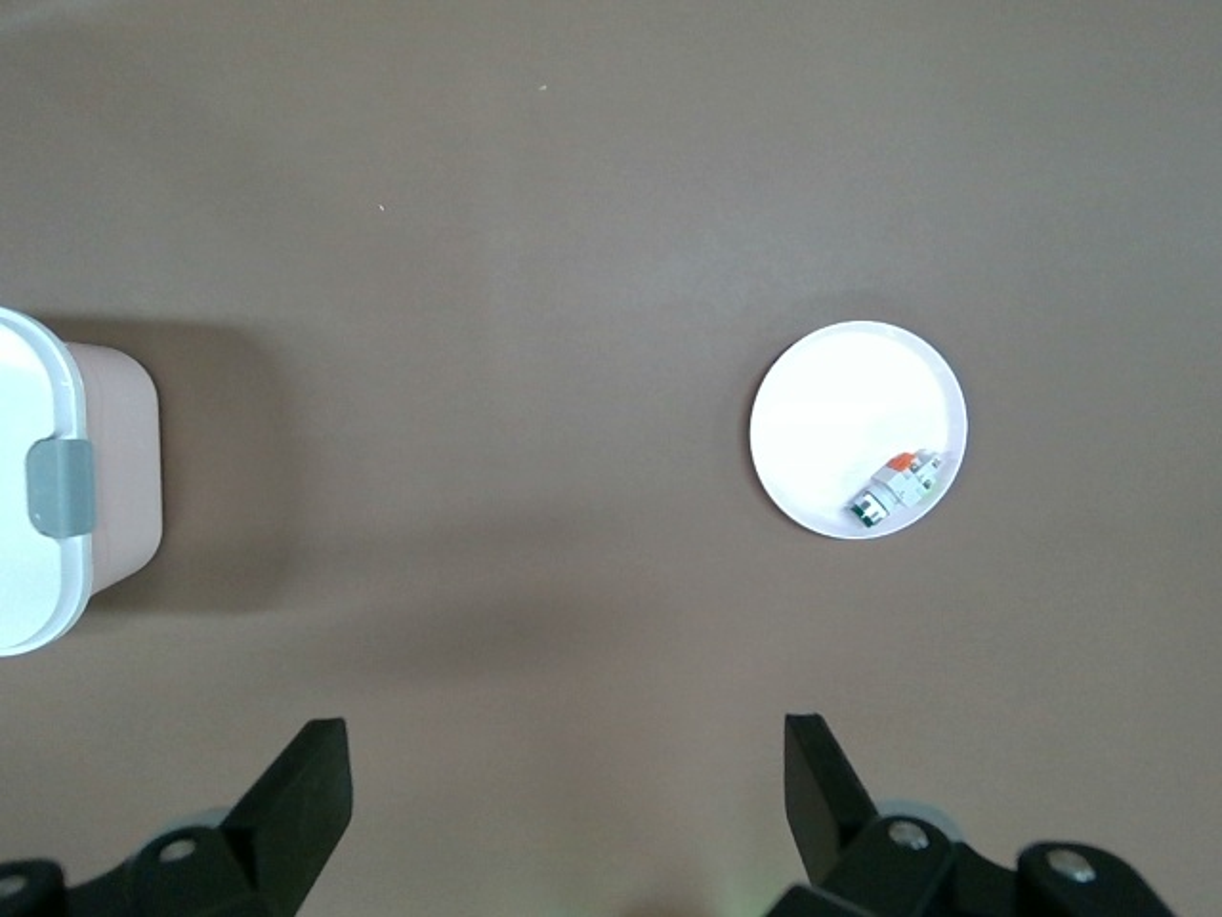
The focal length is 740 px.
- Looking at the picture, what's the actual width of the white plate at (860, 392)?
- about 18 cm
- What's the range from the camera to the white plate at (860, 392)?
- about 63 cm
